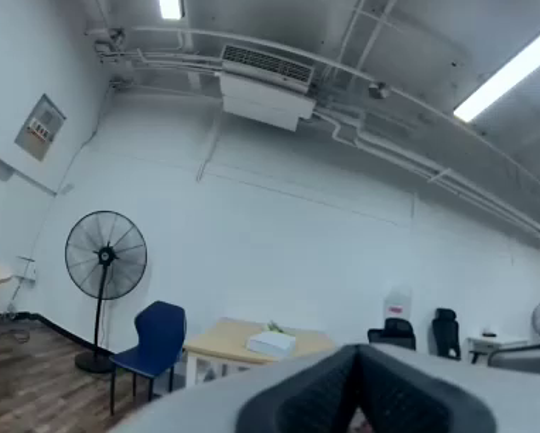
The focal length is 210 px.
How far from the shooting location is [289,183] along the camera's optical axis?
2366 millimetres

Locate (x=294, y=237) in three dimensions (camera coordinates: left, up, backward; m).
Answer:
(-0.244, -0.207, -2.183)

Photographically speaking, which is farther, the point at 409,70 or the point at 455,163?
the point at 455,163

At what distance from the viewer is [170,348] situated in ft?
4.846

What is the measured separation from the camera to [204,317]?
1959mm

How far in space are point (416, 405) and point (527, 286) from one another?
5055 mm

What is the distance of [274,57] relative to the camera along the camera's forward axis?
67.98 inches

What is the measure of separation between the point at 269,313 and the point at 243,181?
136.1 centimetres

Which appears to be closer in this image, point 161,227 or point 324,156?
point 161,227

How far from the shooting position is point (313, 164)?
8.019 feet

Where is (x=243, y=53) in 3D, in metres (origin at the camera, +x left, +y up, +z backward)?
(0.320, 1.425, -1.752)

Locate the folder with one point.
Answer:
[272, 343]

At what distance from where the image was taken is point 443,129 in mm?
2152

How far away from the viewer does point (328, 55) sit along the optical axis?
6.212 ft

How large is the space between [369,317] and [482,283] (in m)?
2.023

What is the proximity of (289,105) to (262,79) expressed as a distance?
13.69 inches

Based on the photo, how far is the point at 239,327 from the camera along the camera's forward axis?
1652 millimetres
